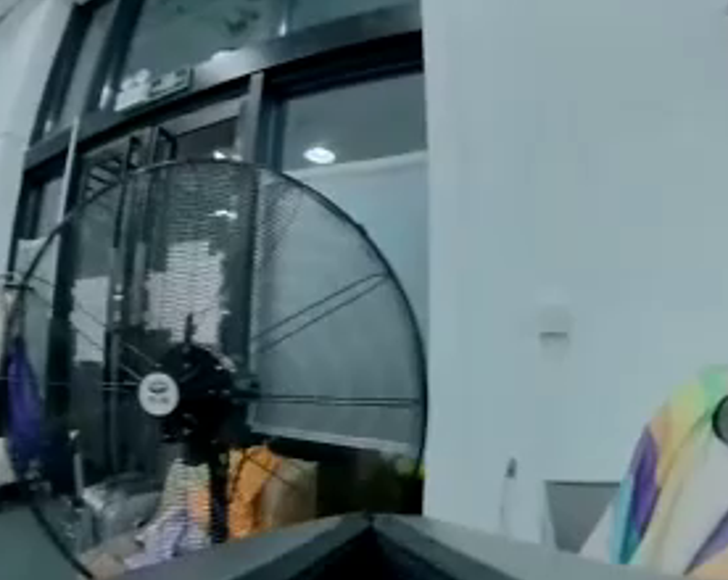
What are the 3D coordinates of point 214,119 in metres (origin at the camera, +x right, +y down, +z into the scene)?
(-0.825, -0.961, 2.082)

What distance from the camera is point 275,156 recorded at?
198.9 cm

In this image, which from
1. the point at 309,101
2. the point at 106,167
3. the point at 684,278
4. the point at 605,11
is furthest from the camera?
the point at 106,167

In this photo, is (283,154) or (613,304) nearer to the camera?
(613,304)

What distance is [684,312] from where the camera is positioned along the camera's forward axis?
0.955 m

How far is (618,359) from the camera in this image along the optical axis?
100.3 centimetres

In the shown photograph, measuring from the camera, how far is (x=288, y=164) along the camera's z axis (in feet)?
6.472

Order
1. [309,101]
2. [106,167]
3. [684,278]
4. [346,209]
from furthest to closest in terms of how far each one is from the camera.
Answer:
[106,167] → [309,101] → [346,209] → [684,278]

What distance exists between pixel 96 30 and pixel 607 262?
4418 mm

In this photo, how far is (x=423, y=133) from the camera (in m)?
1.715

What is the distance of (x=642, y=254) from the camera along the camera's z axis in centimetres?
102.0

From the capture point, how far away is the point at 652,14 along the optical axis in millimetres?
1079

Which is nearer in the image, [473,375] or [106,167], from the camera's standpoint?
[473,375]

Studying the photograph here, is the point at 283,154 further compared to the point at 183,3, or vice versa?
the point at 183,3

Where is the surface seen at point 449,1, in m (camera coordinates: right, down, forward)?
(0.325, -1.106, 1.343)

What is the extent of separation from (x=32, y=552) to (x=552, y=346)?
2.568 m

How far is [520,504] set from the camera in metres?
1.025

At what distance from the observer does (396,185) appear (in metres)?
1.680

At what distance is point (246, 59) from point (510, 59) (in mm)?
1420

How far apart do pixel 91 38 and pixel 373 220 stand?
3562 mm

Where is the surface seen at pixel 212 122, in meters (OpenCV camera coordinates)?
(-0.844, -0.951, 2.092)

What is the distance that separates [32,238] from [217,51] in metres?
2.226

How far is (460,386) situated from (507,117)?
2.849 feet
